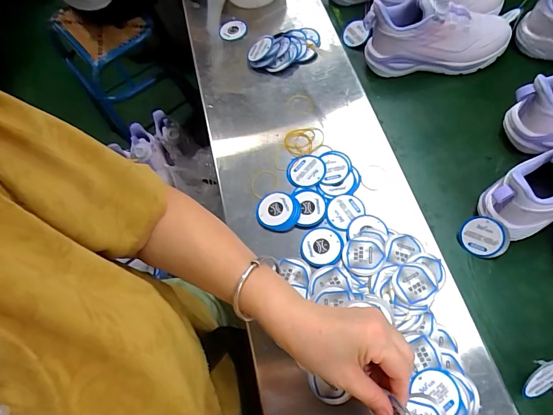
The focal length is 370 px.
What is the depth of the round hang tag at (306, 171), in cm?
48.8
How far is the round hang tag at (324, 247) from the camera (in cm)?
44.0
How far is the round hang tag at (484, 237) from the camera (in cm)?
44.5
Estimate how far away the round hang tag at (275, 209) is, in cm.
46.3
